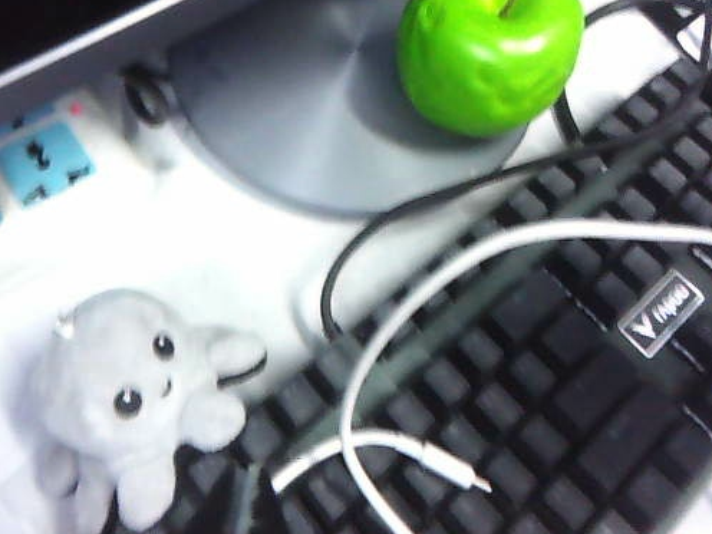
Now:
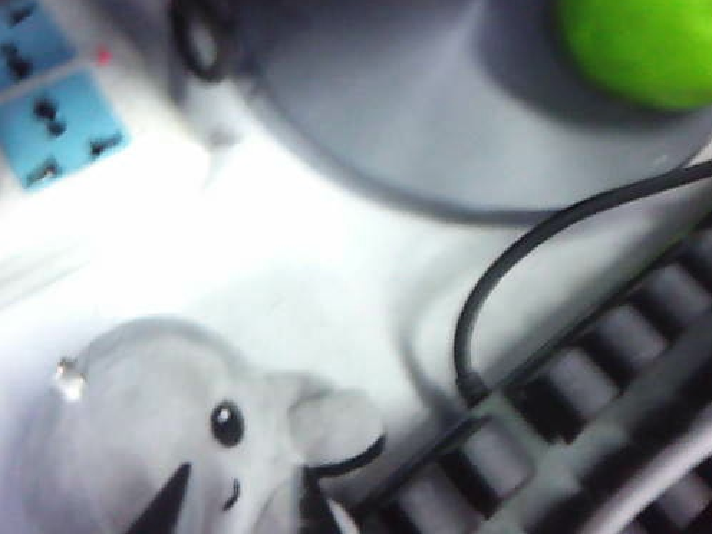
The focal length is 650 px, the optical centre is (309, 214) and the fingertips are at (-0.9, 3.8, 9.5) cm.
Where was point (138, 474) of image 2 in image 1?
[109, 375]
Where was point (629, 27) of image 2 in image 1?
[436, 85]
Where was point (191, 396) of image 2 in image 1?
[141, 329]
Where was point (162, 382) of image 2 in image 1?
[123, 322]
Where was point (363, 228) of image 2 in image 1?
[266, 227]
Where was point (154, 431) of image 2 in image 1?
[118, 350]
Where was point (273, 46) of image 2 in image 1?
[199, 97]
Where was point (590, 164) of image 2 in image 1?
[421, 176]
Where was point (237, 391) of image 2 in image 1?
[171, 328]
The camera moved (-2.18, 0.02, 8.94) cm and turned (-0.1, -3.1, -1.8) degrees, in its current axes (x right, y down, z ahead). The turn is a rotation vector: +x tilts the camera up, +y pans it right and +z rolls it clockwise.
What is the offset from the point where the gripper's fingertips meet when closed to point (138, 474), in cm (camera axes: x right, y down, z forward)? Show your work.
In image 1: (109, 375)
Lens distortion: small
Without the rotation = (109, 375) rotated by (0.1, 3.1, 1.8) degrees = (142, 366)
Disparity in y = 366 − 474 = -108 px
Pixels from centre = 366 − 214 = 152 px
Depth = (focal length × move down − pixels from centre × move ahead) ÷ disparity = (650 × 0.02 − 152 × 8.94) ÷ (-108) = (13 − 1358.88) ÷ (-108) = -1345.88 ÷ (-108) = 12.5 cm
Right of the camera = (x − centre x) × depth ÷ focal length = (138 − 309) × 12.5 ÷ 650 = -3.3 cm
Down from the camera = (y − centre y) × depth ÷ focal length = (474 − 214) × 12.5 ÷ 650 = 5.0 cm
Offset = (right, down, depth) − fingertips = (-3.3, 5.0, 12.5) − (-0.9, 3.8, 9.5) = (-2.4, 1.2, 3.0) cm
Would the fingertips close on that exact spot? no
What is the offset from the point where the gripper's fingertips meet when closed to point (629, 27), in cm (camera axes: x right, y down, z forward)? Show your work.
In image 1: (436, 85)
Lens distortion: small
Without the rotation = (436, 85) rotated by (0.1, 3.1, 1.8) degrees = (477, 87)
Disparity in x = 477 − 629 = -152 px
Pixels from centre = 477 − 309 = 168 px
Depth = (focal length × move right − pixels from centre × move ahead) ÷ disparity = (650 × (-2.18) − 168 × 8.94) ÷ (-152) = (-1417 − 1501.92) ÷ (-152) = -2918.92 ÷ (-152) = 19.2 cm
Right of the camera = (x − centre x) × depth ÷ focal length = (629 − 309) × 19.2 ÷ 650 = 9.5 cm
Down from the camera = (y − centre y) × depth ÷ focal length = (27 − 214) × 19.2 ÷ 650 = -5.5 cm
Offset = (right, down, depth) − fingertips = (9.5, -5.5, 19.2) − (-0.9, 3.8, 9.5) = (10.4, -9.3, 9.7) cm
Would the fingertips close on that exact spot? no
